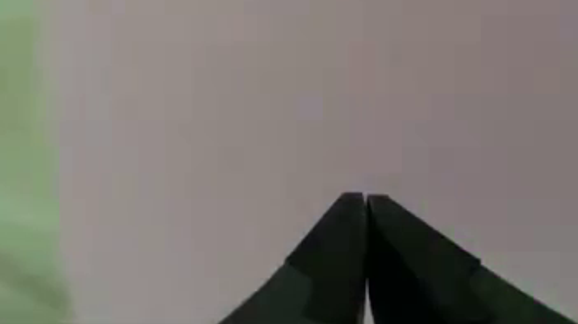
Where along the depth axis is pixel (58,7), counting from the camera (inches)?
8 in
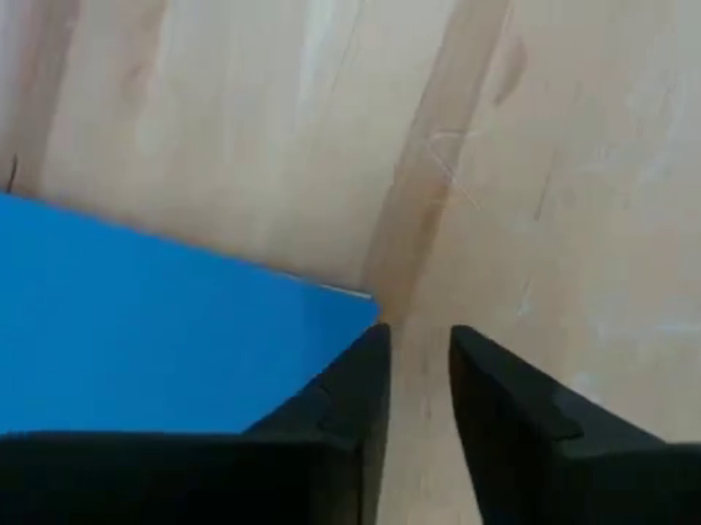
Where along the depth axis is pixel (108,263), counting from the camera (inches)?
5 in
